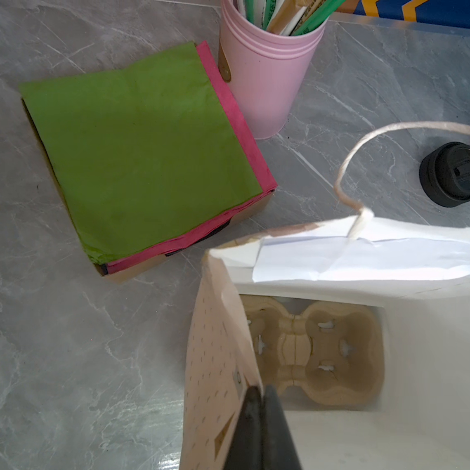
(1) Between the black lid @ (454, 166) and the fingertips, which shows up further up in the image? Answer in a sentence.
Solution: In the image, the black lid @ (454, 166) appears further up.
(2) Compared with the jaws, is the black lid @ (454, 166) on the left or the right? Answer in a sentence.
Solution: To line up with the black lid @ (454, 166), the gripper must shift right.
